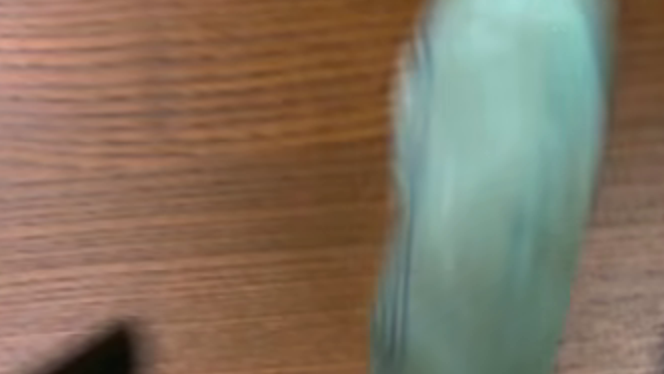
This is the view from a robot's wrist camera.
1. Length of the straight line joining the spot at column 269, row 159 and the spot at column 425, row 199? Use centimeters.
My estimate is 4.1 centimeters.
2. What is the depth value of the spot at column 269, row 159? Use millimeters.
Roughly 167 millimeters from the viewpoint.
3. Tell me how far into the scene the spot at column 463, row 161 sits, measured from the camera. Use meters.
About 0.164 meters.
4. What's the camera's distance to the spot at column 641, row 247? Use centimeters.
Roughly 17.1 centimeters.
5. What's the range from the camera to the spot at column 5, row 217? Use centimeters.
The spot at column 5, row 217 sits about 17.5 centimeters away.
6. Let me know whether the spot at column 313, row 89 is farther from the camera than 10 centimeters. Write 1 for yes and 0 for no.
1
